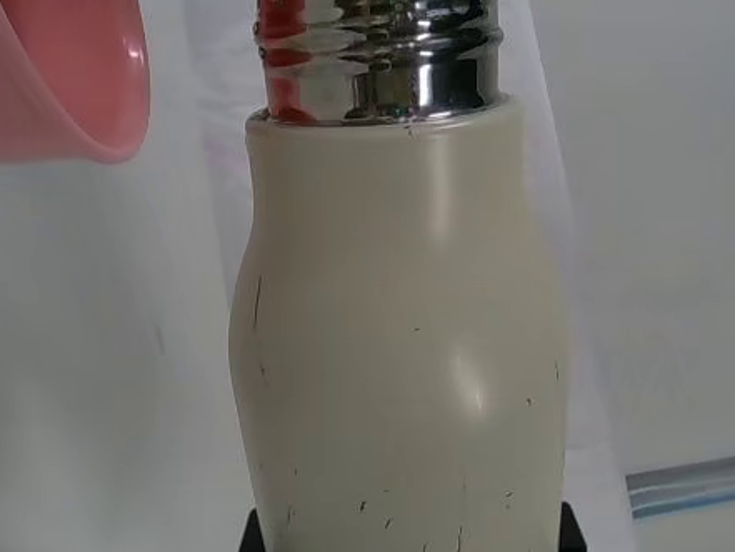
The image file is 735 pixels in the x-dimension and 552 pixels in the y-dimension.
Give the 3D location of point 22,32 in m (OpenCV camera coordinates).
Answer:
(-0.067, -0.048, 0.132)

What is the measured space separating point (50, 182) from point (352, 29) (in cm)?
20.8

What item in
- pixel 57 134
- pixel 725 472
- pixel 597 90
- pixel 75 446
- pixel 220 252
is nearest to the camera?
pixel 57 134

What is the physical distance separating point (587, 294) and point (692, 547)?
0.376 metres

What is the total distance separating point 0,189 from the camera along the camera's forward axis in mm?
232

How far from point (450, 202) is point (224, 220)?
1.619ft

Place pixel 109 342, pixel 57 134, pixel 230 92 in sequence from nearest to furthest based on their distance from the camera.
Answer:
pixel 57 134 → pixel 109 342 → pixel 230 92

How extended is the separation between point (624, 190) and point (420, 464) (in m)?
0.629

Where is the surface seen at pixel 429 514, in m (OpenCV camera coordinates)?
(0.011, 0.043, 0.117)

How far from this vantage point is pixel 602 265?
2.268ft

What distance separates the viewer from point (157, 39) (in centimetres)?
46.4

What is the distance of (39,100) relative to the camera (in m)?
0.092

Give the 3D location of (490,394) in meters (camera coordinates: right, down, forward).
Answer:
(0.021, 0.020, 0.111)

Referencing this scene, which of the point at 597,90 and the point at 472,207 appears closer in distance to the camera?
the point at 472,207

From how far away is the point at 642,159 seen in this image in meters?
0.668

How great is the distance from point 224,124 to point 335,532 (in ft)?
1.703

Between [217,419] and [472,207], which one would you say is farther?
[217,419]

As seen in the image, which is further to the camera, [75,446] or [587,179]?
[587,179]

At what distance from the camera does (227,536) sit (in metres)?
0.388

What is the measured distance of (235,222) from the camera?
581mm

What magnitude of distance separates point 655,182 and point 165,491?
569 mm

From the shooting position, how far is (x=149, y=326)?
344 millimetres

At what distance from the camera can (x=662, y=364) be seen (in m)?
0.711
